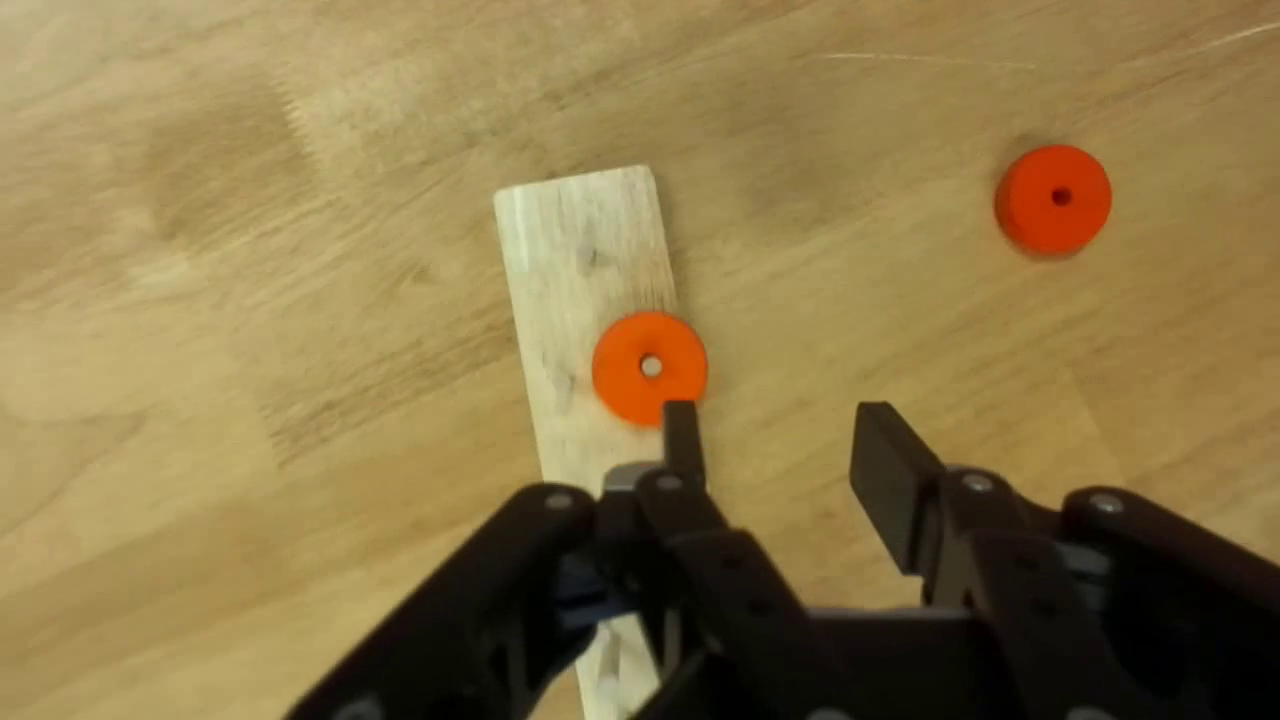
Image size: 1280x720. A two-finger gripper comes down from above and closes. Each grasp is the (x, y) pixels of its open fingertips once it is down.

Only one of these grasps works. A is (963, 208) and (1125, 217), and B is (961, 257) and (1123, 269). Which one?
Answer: A

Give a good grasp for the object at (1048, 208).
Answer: [[1014, 126], [1074, 279]]

